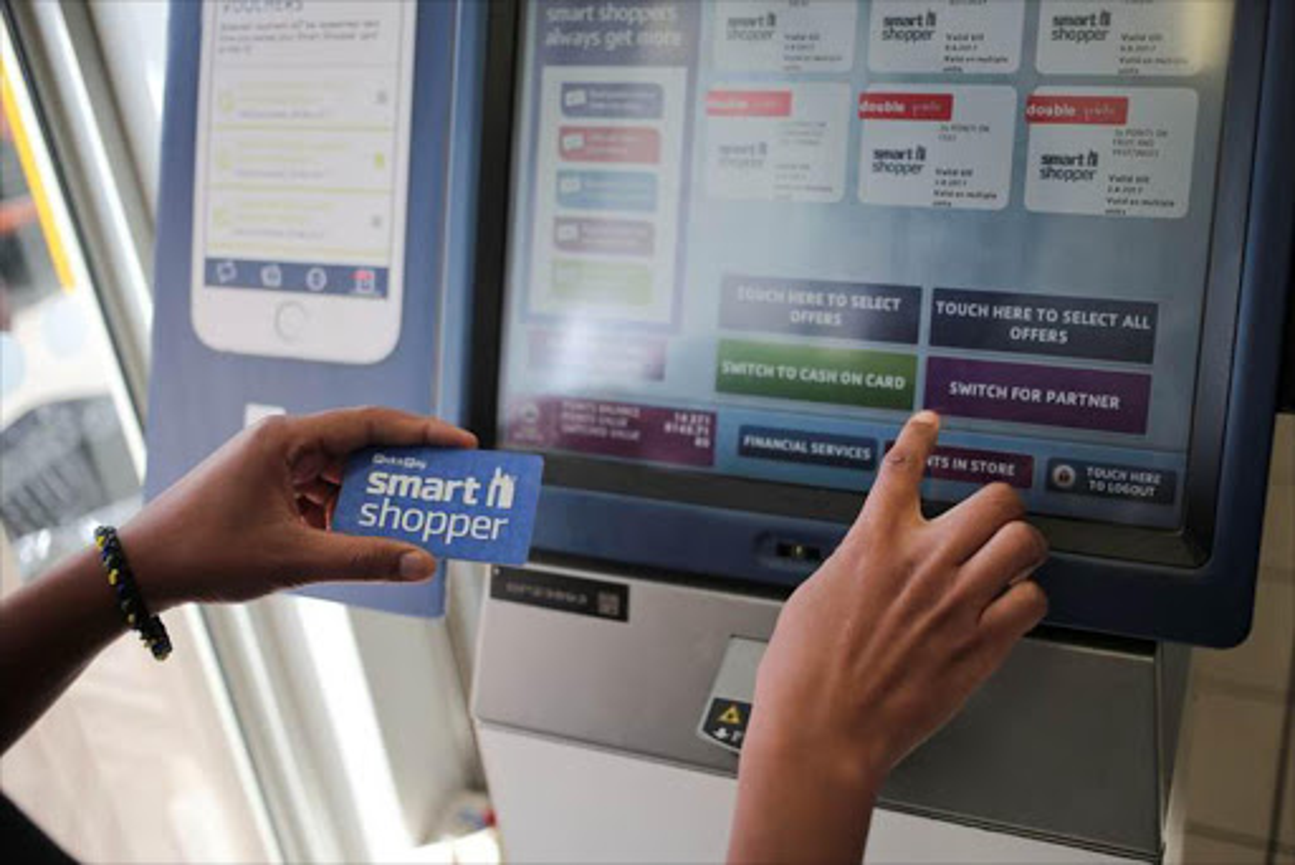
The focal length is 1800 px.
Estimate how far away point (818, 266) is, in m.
0.74
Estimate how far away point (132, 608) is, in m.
0.76
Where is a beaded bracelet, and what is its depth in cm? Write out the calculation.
Pixel: (130, 593)
Edges: (99, 527), (163, 658)
Size in the image = sqrt((163 - 99)**2 + (658 - 527)**2) = 146 px
Physical size ~ 6.1 cm
Depth = focal length * physical size / size in the image = 1800 * 6.1 / 146 = 75.2 cm
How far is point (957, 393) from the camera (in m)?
0.72
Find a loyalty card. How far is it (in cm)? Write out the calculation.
Pixel: (443, 499)
Edges: (342, 491), (534, 509)
Size in the image = sqrt((534 - 342)**2 + (509 - 491)**2) = 193 px
Physical size ~ 7.9 cm
Depth = focal length * physical size / size in the image = 1800 * 7.9 / 193 = 73.7 cm
